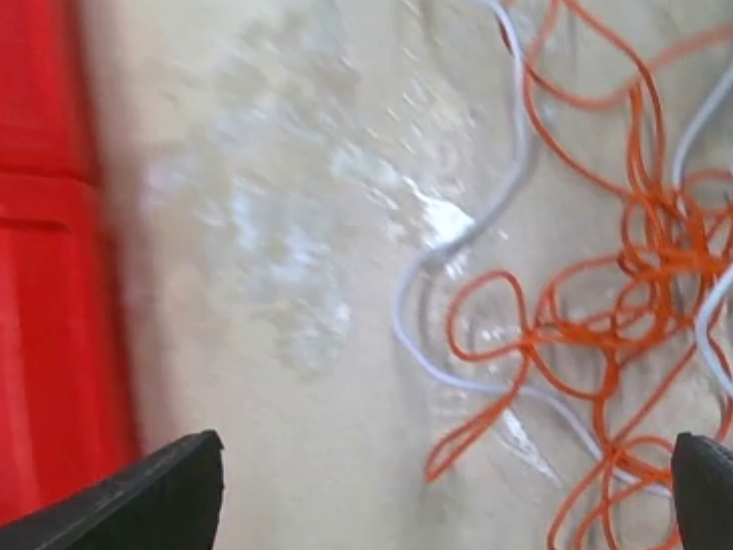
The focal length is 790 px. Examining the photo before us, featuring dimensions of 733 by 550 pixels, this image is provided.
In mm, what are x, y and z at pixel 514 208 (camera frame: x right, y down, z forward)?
(47, -21, 245)

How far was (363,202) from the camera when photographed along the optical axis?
260 millimetres

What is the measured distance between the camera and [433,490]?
233 millimetres

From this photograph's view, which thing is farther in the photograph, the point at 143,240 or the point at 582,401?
the point at 143,240

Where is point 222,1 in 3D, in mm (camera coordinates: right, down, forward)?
(-49, -95, 292)

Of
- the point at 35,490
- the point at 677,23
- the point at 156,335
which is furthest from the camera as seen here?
the point at 156,335

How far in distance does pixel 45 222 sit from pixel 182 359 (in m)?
0.06

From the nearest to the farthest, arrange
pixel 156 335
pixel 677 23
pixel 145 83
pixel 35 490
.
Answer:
pixel 35 490 → pixel 677 23 → pixel 156 335 → pixel 145 83

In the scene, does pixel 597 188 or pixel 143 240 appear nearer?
pixel 597 188

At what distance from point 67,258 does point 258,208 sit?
60 millimetres

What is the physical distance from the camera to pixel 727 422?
212 millimetres

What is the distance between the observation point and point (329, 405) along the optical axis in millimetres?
248

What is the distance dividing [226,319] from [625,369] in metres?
0.13

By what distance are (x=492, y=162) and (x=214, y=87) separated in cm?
10.1

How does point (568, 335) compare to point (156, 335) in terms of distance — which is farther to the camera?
point (156, 335)

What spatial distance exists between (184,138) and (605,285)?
151mm

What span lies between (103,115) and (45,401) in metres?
0.11

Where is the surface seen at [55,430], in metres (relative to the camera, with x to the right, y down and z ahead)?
(-0.084, 0.043, 0.227)

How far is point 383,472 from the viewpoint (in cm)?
23.9

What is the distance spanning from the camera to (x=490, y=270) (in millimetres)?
243

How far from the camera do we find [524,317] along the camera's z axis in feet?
0.78

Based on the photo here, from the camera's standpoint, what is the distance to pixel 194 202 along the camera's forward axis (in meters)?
0.28

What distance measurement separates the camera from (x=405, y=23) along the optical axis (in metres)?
0.27
